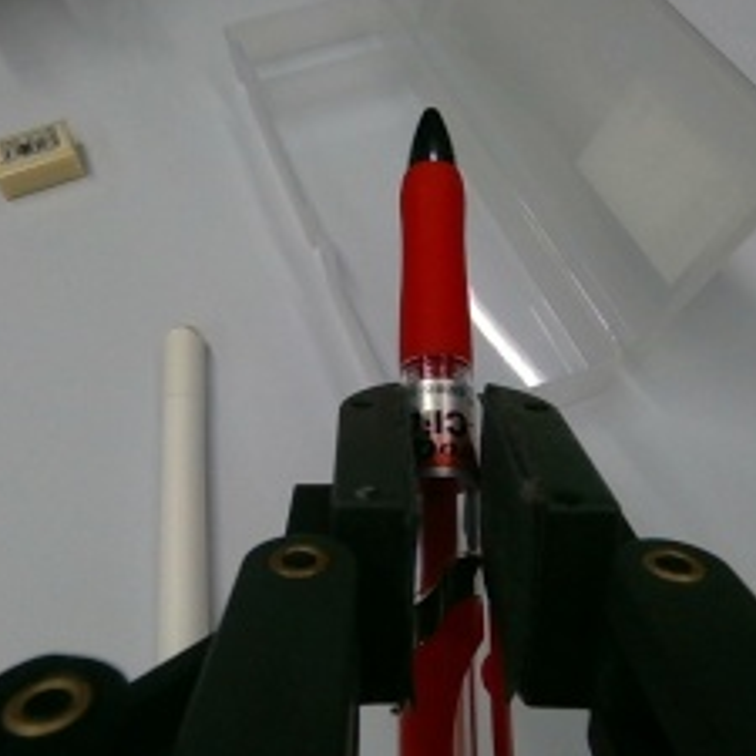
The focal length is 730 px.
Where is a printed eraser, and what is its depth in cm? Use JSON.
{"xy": [35, 162], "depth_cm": 28.3}
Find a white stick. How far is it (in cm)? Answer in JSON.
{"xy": [183, 582], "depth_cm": 19.9}
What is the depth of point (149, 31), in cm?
34.6
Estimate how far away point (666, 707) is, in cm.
5.4
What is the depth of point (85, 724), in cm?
5.3
